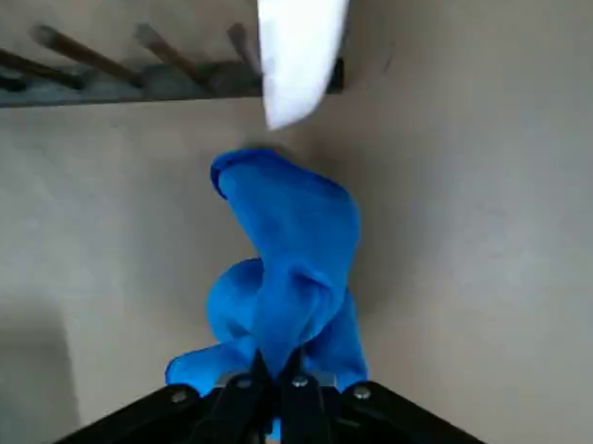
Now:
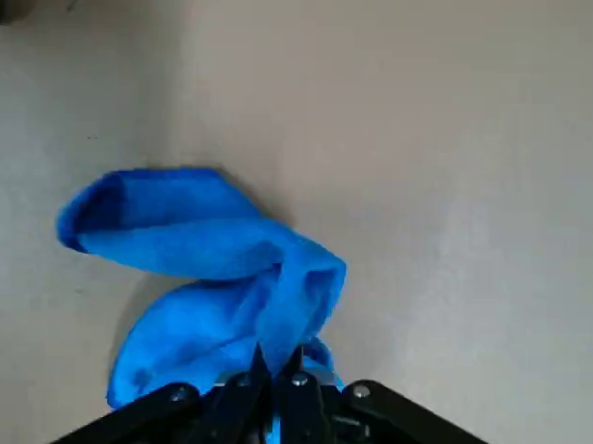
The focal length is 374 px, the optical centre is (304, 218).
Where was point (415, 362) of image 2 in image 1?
out of view
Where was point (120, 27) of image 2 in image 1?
[416, 78]
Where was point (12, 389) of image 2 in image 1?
[369, 350]
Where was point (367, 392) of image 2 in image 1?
on the gripper
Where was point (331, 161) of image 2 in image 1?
[574, 140]
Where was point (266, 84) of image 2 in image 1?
[523, 95]
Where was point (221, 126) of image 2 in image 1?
[495, 133]
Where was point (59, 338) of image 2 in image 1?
[396, 308]
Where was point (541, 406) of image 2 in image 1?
out of view
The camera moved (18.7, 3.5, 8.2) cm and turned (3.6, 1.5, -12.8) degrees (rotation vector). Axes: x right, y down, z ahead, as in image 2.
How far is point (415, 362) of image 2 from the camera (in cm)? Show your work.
Same point in image 1: out of view, so can't triangulate
Depth ≈ 22.0 cm
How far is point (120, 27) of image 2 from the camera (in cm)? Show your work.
Same point in image 1: (416, 78)
Lens distortion: small
Without the rotation = (416, 78) rotated by (-3.6, -1.5, 12.8) degrees = (428, 131)
Parallax in x = 428 - 120 = 308 px
Pixels from centre = 428 - 304 = 124 px
Depth = (focal length · move right - pixels from centre · move ahead) / parallax = (374 · 18.7 - 124 · 8.2) / 308 = (6993.8 - 1016.8) / 308 = 5977 / 308 = 19.4 cm
